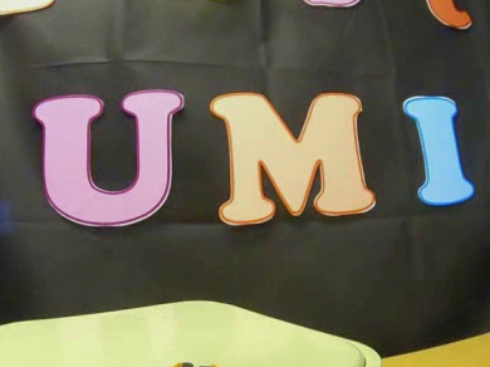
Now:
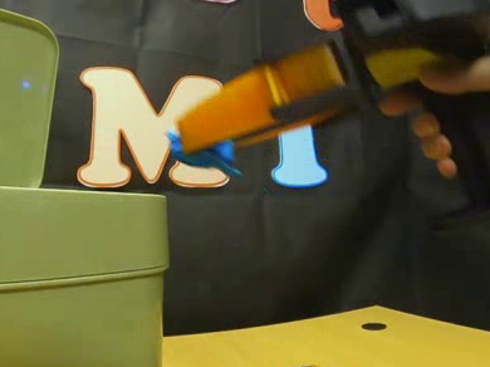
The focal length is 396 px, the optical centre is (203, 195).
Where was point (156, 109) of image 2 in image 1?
[294, 135]
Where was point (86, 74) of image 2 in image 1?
[215, 103]
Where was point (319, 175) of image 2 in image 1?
[466, 190]
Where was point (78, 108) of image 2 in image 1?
[213, 142]
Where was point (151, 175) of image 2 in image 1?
[295, 207]
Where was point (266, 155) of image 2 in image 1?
[411, 173]
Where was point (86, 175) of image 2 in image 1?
[228, 213]
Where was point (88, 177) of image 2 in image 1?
[230, 215]
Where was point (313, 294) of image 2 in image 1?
[457, 315]
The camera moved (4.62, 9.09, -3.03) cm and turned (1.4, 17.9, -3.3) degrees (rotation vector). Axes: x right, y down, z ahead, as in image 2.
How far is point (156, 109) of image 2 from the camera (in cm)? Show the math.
Same point in image 1: (294, 135)
Lens distortion: too large to triangulate
Estimated depth ≈ 83.1 cm
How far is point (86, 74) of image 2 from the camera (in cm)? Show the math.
Same point in image 1: (215, 103)
Lens distortion: too large to triangulate
Estimated depth ≈ 77.7 cm
